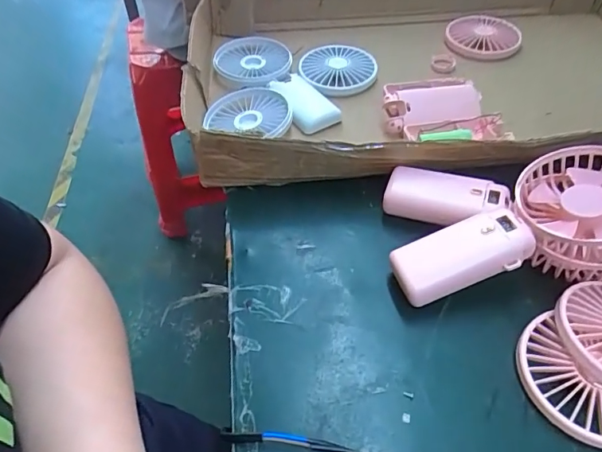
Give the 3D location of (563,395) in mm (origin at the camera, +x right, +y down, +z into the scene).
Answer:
(157, 101, 276)

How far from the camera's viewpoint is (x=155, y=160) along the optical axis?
3.960 ft

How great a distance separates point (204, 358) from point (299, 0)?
0.790 metres

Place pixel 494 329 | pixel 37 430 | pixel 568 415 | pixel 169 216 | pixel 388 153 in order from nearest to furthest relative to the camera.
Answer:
pixel 37 430
pixel 568 415
pixel 494 329
pixel 388 153
pixel 169 216

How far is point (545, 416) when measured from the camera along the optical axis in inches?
10.99

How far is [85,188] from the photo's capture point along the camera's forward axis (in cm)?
150.3

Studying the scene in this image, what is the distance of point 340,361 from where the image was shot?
0.309 metres

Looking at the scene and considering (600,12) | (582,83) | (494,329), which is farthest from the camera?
(582,83)

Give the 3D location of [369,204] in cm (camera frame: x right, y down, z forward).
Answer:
(5.9, -1.9, 40.3)

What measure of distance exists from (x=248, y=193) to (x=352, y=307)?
0.479 feet

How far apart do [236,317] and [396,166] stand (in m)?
0.183

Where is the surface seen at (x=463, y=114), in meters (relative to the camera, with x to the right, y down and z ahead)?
(0.156, -0.107, 0.445)

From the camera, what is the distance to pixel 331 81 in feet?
1.729

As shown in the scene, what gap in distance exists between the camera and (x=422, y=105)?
1.463 ft

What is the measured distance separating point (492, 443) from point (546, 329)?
0.276 feet

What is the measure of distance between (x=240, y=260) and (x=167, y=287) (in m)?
0.945

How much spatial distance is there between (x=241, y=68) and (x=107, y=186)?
1.112 meters

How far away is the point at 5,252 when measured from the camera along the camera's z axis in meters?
0.280

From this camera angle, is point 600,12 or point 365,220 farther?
point 600,12

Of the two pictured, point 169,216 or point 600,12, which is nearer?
point 600,12

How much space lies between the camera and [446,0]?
60.1cm

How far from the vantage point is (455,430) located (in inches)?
10.93

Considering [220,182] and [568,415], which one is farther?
[220,182]
